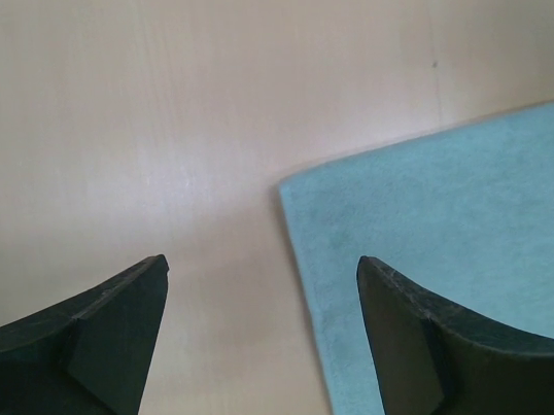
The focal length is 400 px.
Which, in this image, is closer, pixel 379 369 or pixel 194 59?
pixel 379 369

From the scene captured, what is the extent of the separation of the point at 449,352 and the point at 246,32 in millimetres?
241

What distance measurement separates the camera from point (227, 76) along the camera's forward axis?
0.261m

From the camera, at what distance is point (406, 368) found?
9.5 cm

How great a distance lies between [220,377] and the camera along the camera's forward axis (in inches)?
10.40

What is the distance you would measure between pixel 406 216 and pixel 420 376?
194 mm

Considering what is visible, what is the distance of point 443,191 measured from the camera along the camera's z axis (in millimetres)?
270

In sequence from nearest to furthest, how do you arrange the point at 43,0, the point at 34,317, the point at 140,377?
the point at 34,317, the point at 140,377, the point at 43,0

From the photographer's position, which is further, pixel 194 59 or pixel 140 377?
pixel 194 59

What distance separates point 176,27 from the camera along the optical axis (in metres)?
0.258

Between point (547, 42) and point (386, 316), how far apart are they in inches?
10.52

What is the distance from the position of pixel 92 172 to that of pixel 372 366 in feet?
0.736

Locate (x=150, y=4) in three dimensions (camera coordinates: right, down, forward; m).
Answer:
(-0.080, -0.128, 0.257)

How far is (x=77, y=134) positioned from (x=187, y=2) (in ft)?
0.357

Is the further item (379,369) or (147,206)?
(147,206)

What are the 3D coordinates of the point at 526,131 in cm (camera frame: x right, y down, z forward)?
(17.1, -5.2, 27.4)

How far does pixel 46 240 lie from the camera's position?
0.834 feet

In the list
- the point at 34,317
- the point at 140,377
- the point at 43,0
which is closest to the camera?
the point at 34,317

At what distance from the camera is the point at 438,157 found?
0.270 metres

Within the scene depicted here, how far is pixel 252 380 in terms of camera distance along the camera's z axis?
26.6 centimetres

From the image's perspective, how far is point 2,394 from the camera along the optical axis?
0.198ft

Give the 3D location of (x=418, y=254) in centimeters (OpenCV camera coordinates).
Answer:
(9.5, 3.2, 27.0)

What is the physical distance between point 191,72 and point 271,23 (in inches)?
2.40
